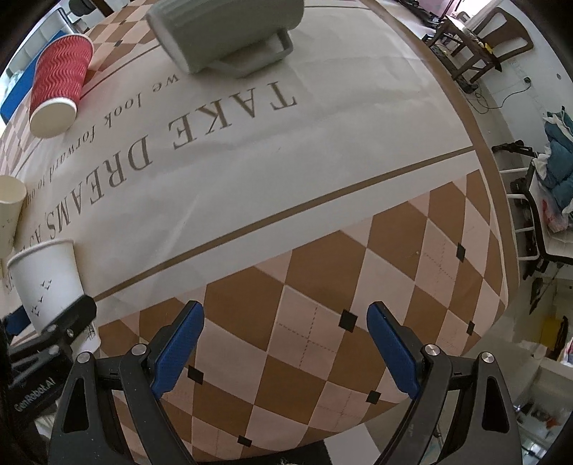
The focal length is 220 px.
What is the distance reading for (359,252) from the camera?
14.5 cm

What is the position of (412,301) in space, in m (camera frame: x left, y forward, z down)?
(-0.101, 0.148, 0.046)

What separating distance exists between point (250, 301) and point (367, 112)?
168 mm

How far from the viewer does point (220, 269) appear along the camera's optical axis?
139 mm

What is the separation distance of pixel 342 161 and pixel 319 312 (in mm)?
106

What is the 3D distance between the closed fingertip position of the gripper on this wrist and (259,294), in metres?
0.02

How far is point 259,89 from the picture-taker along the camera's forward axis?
140mm

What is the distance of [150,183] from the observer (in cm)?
13.6

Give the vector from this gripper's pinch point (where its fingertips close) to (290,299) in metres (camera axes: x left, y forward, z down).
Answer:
(-0.003, 0.013, 0.001)

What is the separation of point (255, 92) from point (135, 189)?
117 millimetres

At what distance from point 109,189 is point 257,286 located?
143 millimetres

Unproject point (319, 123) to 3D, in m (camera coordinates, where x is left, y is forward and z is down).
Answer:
(-0.026, 0.143, -0.087)

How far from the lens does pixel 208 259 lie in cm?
13.9

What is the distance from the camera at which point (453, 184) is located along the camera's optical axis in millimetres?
150

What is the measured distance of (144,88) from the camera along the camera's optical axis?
13.3 cm

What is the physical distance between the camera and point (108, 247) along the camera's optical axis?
13.3cm

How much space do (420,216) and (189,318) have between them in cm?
17.0

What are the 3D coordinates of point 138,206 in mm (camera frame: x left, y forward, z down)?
(107, 135, -27)

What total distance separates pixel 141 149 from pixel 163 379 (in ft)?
0.52

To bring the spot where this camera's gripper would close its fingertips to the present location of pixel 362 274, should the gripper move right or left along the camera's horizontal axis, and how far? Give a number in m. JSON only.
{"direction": "right", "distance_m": 0.053}

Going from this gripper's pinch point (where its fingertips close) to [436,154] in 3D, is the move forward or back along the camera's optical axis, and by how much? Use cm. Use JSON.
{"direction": "forward", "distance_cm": 2.0}

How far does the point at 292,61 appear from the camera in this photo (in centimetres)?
14.1
